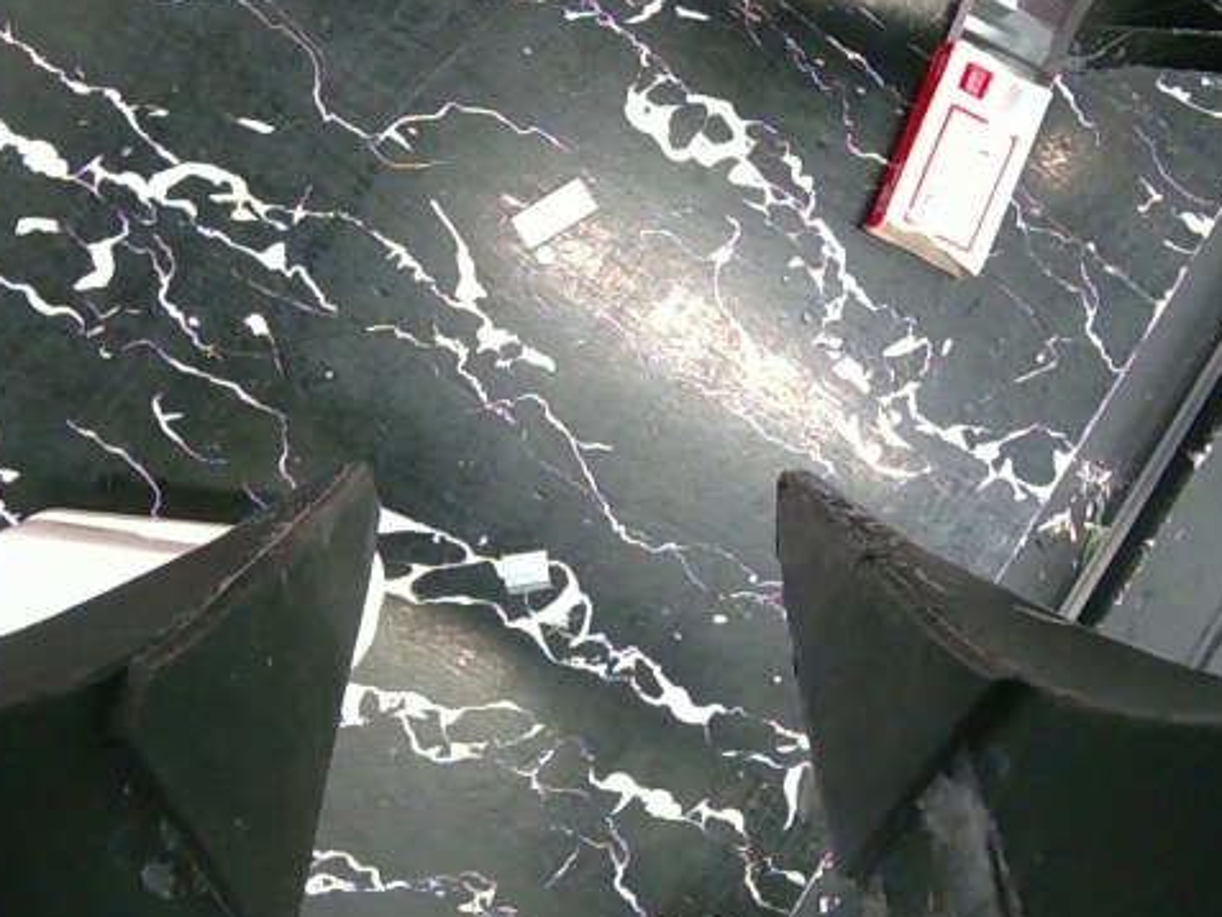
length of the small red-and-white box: 7 cm.
